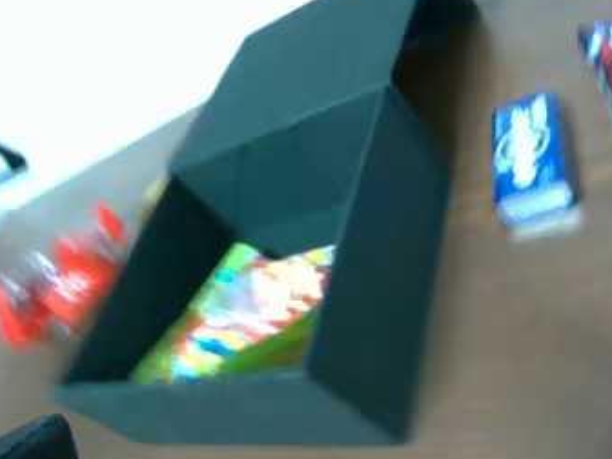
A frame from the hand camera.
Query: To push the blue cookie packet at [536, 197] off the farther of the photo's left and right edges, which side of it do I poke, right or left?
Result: Right.
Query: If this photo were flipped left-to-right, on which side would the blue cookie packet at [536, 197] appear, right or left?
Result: Left.
